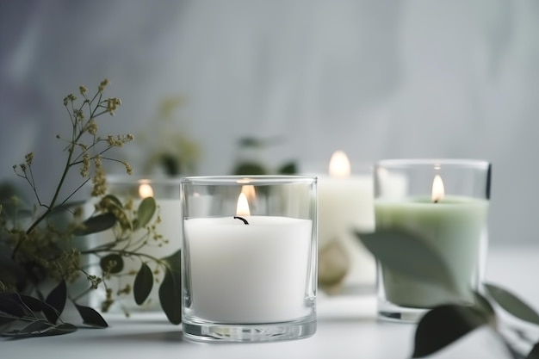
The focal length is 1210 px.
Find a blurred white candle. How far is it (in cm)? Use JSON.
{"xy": [347, 214], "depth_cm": 89.6}
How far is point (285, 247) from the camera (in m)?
0.685
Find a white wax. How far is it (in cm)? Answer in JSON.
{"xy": [248, 268], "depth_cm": 68.2}
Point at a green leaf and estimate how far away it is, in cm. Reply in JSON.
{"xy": [408, 256], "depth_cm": 55.3}
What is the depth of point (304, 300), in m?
0.693
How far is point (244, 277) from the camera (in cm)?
68.2
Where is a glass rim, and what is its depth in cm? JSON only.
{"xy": [250, 180], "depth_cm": 68.0}
